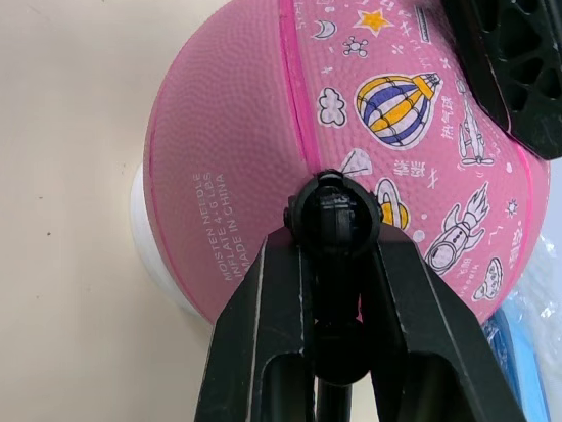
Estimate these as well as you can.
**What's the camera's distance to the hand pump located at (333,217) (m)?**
0.079

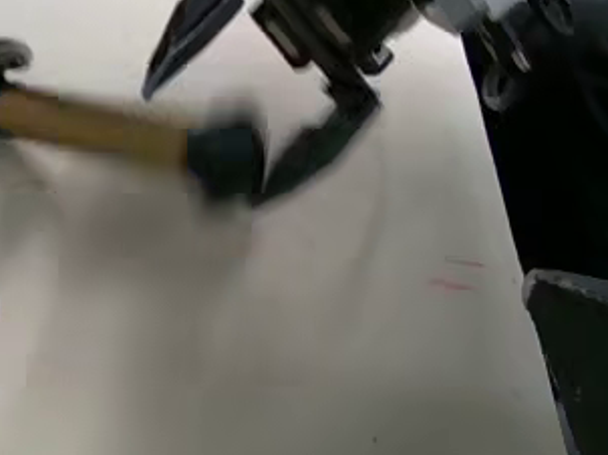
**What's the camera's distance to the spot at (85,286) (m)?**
0.316

